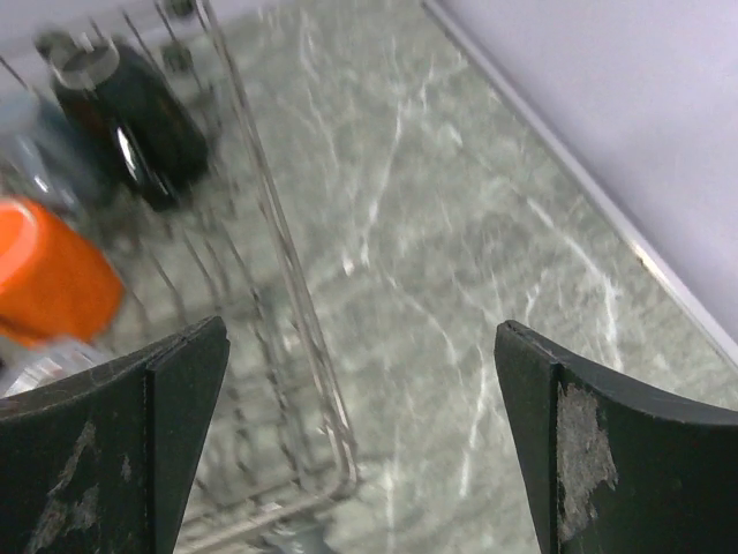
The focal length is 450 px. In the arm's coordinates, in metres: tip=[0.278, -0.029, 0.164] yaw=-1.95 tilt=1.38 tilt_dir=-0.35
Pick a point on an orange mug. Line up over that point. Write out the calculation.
Orange mug: pixel (60, 287)
Going straight down, the gripper lands at: (404, 421)
Offset right in the image: about -0.230 m
Offset up in the image: about 0.080 m
Image right, in the arm's axes = (cos(yaw), sin(yaw)) = (cos(-1.95), sin(-1.95)) = (-0.370, -0.929)
Image up, in the arm's axes = (-sin(yaw), cos(yaw)) = (0.929, -0.370)
Move = offset right * image right + offset up * image up = -0.230 * (-0.370, -0.929) + 0.080 * (0.929, -0.370) = (0.159, 0.184) m
Target = tip + move = (0.278, -0.029) + (0.159, 0.184) = (0.437, 0.155) m
Length of the move = sqrt(0.159^2 + 0.184^2) = 0.243 m
Already lined up (within 0.02 m)? 0.243 >= 0.02, so no
